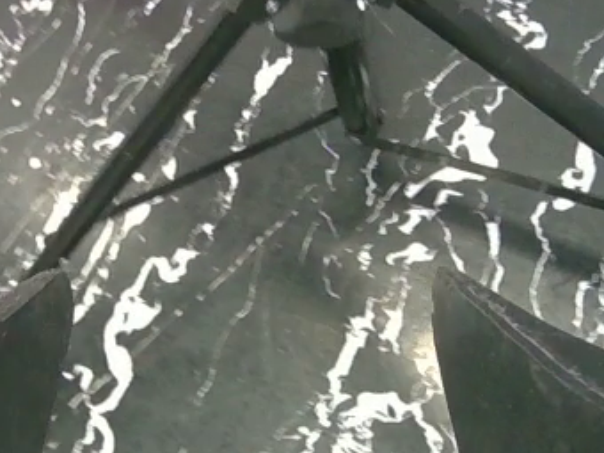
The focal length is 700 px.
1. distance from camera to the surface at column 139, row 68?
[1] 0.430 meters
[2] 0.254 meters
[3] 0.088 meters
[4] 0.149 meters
[1] 0.430 meters
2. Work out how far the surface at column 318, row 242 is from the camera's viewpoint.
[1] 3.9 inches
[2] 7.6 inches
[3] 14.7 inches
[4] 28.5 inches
[3] 14.7 inches
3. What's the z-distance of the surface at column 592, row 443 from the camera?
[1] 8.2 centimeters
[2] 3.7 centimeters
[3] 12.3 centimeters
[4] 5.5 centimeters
[1] 8.2 centimeters
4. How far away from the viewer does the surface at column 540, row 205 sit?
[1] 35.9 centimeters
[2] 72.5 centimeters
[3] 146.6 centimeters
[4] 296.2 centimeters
[1] 35.9 centimeters
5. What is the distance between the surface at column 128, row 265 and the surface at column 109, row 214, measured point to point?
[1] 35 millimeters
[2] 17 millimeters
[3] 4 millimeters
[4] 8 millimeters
[1] 35 millimeters
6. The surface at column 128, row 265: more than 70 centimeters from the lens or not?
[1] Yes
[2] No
[2] No
